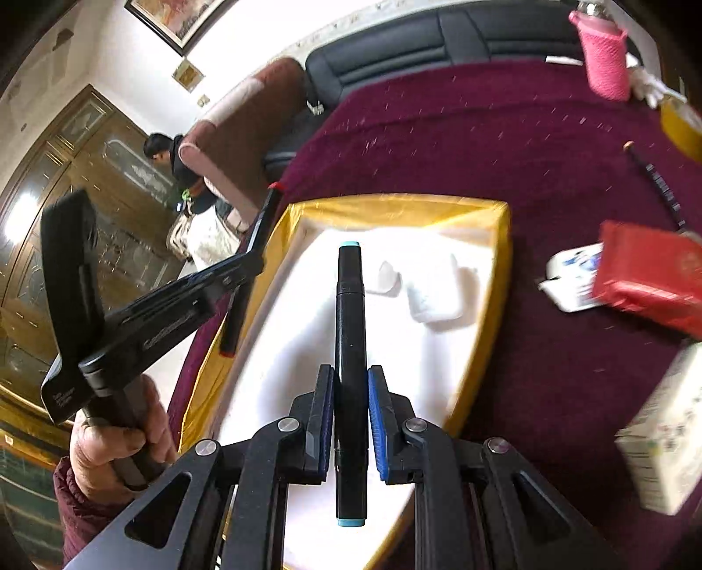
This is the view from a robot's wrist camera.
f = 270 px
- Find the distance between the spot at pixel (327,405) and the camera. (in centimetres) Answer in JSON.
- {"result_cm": 9.1}
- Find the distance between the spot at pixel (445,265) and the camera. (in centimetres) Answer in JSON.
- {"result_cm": 16.6}
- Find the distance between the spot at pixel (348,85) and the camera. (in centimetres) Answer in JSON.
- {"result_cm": 109.7}
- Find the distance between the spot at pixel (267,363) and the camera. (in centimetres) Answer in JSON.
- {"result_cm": 25.1}
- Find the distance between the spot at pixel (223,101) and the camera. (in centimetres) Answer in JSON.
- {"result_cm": 97.4}
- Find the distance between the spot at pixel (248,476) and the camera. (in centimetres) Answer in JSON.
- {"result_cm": 5.3}
